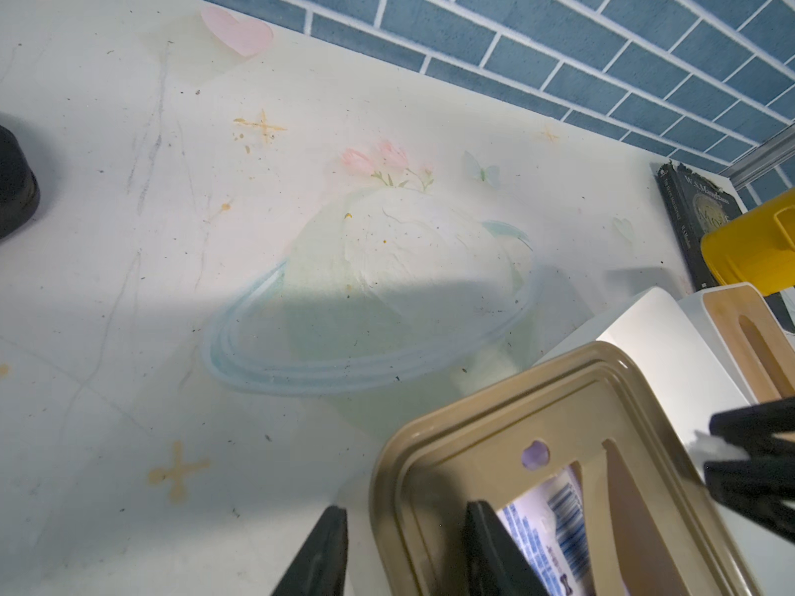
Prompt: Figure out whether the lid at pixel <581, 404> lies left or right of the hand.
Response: right

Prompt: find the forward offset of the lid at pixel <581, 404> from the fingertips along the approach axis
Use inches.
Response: ~1.1 inches

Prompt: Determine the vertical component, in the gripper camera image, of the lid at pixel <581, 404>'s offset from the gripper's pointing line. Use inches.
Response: up by 0.4 inches

